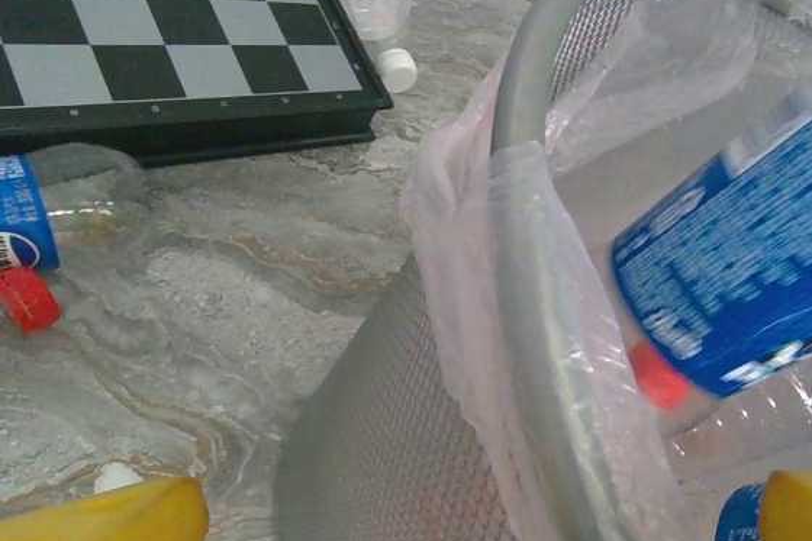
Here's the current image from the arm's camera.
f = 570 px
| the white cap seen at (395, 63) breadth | 2.9 centimeters |
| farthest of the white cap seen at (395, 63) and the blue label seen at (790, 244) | the white cap |
